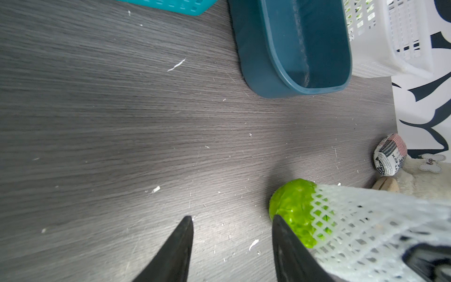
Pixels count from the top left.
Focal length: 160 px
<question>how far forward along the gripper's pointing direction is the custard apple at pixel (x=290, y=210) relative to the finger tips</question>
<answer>5.5 centimetres</answer>
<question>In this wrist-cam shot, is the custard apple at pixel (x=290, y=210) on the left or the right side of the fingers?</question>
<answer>Right</answer>
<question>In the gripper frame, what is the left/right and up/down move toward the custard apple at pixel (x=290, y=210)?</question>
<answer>6.6 centimetres to the right, 5.5 centimetres down</answer>
